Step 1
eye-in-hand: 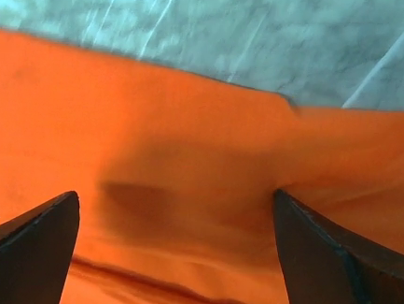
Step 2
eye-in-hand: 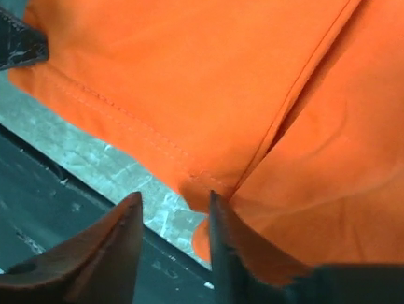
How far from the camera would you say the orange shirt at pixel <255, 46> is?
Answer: about 13.6 centimetres
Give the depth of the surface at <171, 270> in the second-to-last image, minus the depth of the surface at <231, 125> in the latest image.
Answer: 2.3 centimetres
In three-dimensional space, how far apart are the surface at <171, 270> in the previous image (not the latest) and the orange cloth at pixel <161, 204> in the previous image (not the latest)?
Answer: about 3.7 centimetres
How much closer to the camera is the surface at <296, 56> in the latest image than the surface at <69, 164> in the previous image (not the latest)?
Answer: 3.1 centimetres
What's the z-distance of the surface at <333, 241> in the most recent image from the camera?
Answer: about 15.0 centimetres
